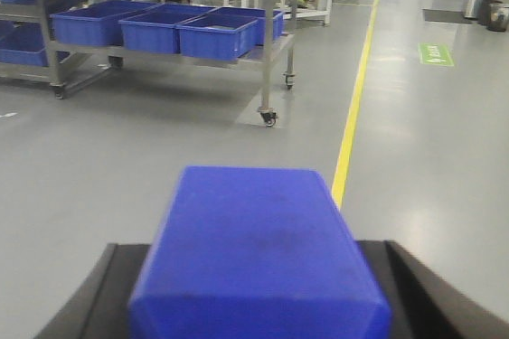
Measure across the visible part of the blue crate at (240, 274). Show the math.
Physical size ≈ 4.1 cm
Endpoints: (139, 274), (372, 274)
Apparent size = 372 − 139 = 233 px
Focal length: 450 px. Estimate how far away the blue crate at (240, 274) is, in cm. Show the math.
Depth = focal length × physical size / apparent size = 450 × 4.1 / 233 = 7.9 cm
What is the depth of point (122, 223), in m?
1.828
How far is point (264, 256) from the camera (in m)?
0.084
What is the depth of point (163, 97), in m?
3.071
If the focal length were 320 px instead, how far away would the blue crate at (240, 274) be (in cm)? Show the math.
Depth = focal length × physical size / apparent size = 320 × 4.1 / 233 = 5.6 cm
